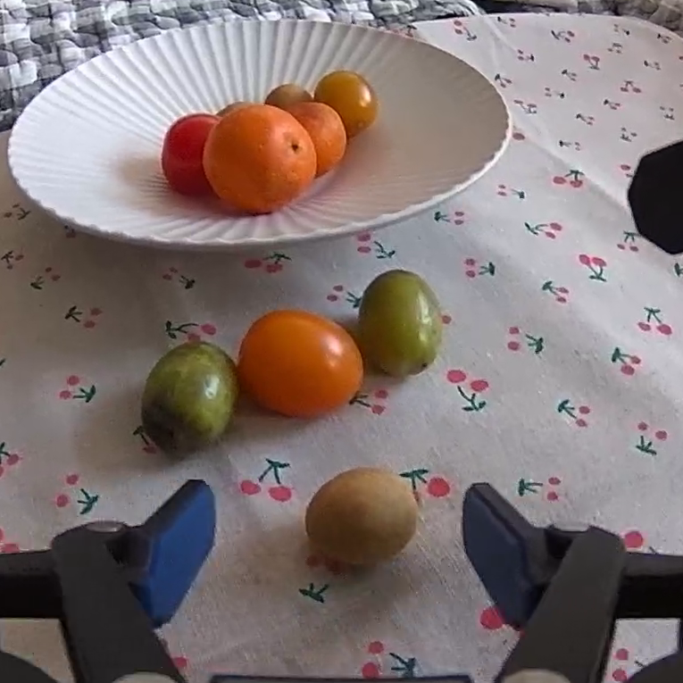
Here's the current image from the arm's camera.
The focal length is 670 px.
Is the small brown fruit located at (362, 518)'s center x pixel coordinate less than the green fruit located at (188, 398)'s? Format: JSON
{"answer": "no"}

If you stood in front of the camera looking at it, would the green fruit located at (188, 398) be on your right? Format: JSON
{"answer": "yes"}

